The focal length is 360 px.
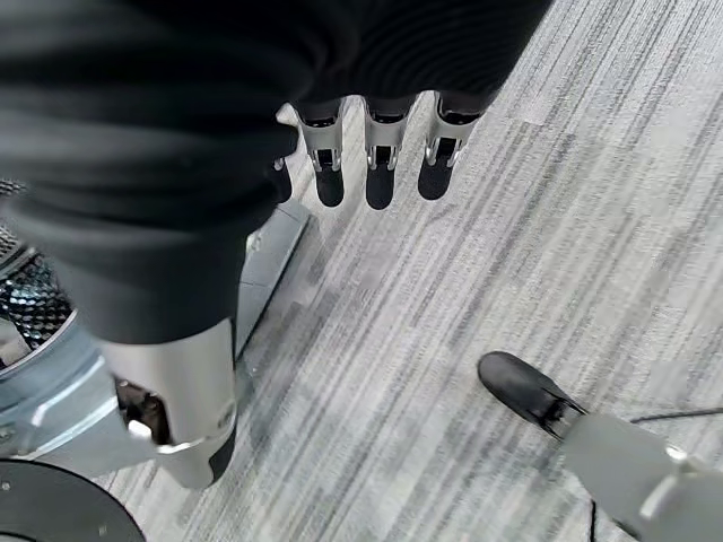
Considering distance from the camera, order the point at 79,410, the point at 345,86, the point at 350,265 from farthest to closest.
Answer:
the point at 350,265, the point at 79,410, the point at 345,86

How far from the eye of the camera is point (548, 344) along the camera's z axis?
1.736ft

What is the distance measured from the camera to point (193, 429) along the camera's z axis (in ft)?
0.224

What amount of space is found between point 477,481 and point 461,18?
0.603 m

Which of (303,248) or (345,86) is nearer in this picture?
(345,86)

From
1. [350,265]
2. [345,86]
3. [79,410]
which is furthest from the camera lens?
[350,265]

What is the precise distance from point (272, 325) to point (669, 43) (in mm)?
782

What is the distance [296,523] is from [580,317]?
0.566 metres

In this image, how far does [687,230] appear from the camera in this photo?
19.46 inches

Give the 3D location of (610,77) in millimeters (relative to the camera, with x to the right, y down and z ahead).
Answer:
(409, -323, 545)

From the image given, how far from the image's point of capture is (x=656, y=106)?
20.51 inches

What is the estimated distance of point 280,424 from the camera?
653mm

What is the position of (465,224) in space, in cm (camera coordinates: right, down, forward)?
(19.9, -10.5, 58.4)

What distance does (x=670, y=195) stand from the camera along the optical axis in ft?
1.655

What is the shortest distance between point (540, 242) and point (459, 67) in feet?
1.781

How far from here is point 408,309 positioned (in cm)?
59.4

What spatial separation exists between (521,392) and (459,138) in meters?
0.460

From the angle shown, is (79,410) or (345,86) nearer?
(345,86)

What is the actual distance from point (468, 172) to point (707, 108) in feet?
1.091

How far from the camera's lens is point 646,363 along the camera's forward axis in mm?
493

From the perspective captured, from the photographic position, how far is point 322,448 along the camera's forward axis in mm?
615

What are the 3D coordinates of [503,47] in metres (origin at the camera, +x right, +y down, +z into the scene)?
(0.034, -0.052, 0.077)
